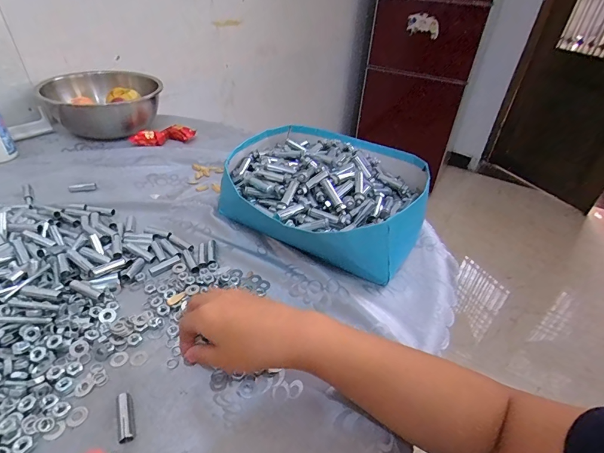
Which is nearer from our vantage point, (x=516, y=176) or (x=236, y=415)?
(x=236, y=415)

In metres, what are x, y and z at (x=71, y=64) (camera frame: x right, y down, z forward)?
(-0.536, -0.377, 0.807)

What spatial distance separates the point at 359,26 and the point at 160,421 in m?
1.83

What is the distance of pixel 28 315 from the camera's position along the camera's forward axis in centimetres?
34.8

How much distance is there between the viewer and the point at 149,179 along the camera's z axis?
62.0 cm

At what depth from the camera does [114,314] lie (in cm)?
38.1

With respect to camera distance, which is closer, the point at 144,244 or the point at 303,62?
the point at 144,244

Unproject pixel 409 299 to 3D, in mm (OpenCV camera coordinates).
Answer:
(136, 91, 437)

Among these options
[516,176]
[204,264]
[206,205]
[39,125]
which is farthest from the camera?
[516,176]

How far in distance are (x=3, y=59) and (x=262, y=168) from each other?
587 mm

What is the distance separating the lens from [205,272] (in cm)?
43.5

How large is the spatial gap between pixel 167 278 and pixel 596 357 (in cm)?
150.1

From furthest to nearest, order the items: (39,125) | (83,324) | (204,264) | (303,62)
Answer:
(303,62) → (39,125) → (204,264) → (83,324)

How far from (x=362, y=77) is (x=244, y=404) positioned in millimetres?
1906

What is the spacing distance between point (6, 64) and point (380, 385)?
2.801 ft

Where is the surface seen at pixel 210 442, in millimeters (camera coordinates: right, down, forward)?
(-77, 181, 290)

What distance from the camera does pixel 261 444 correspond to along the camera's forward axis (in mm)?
293

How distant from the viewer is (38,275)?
0.39m

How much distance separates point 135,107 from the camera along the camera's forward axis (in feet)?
2.37

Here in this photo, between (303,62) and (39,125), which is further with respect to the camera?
(303,62)

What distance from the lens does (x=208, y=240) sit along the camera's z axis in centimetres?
48.8

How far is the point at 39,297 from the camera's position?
0.37 metres

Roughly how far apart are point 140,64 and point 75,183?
518 millimetres
